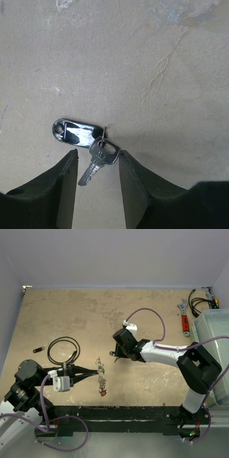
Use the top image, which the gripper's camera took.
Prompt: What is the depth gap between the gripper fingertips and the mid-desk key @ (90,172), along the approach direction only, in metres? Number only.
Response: 0.007

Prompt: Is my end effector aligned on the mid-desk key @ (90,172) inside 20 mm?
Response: no

